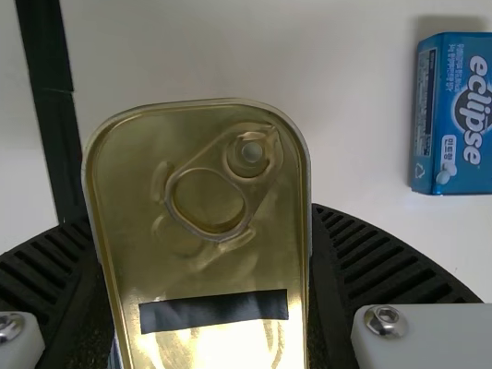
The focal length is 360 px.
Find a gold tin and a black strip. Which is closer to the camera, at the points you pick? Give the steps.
Gold tin: pixel (209, 273), depth ≈ 9.2 cm
Black strip: pixel (43, 71), depth ≈ 17.2 cm
Comparison: 9.2 < 17.2
Closer: gold tin
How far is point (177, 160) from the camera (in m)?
0.086
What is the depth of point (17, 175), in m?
0.178
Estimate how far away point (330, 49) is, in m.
0.182
